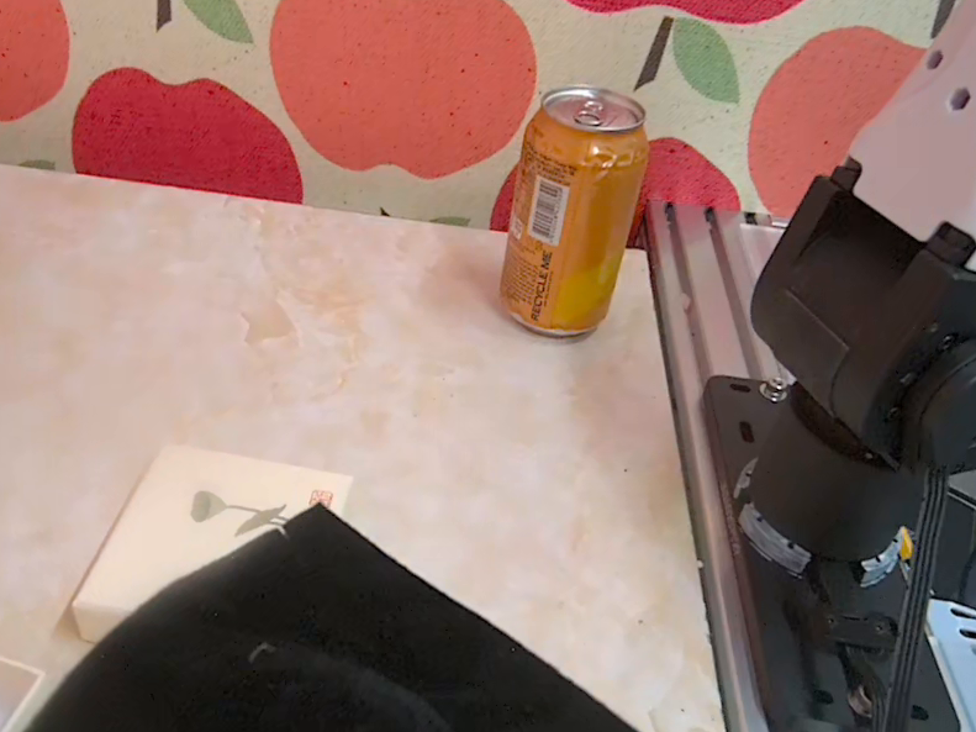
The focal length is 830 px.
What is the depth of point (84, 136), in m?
0.651
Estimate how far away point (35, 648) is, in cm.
31.7
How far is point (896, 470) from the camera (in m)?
0.317
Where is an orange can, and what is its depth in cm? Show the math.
Position in the image: (584, 141)
Opposite edges: (511, 199), (632, 223)
Size in the image = sqrt((632 - 511)^2 + (223 - 199)^2) = 123 px
Physical size ≈ 6.5 cm
Depth = focal length * physical size / size in the image = 830 * 6.5 / 123 = 43.9 cm
